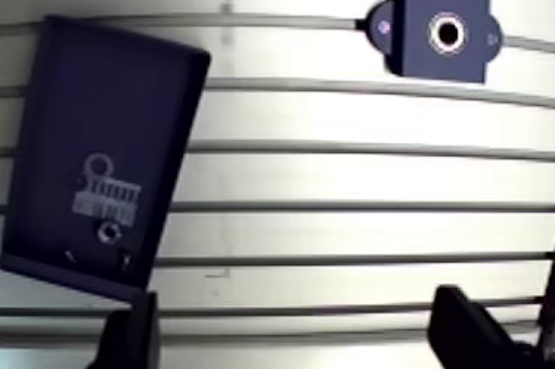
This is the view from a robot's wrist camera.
Relative to the dark blue tray at x=126, y=92, is the blue housing on the left or the right in the image?
Answer:
Right
At a 8 cm opening, is the dark blue tray at x=126, y=92 too wide for the gripper fingers? Return a boolean.
Answer:
True
